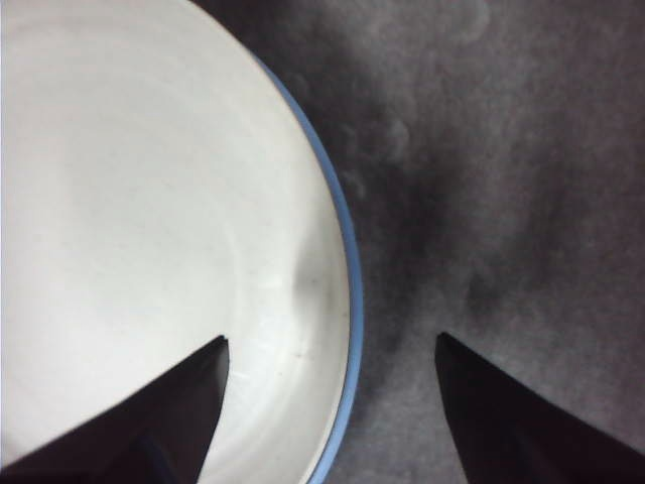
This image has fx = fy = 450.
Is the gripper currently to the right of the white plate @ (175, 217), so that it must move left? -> Yep
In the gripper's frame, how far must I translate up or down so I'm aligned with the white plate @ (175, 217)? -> Up 2.0 cm
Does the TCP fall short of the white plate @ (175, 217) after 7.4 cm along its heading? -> Nope
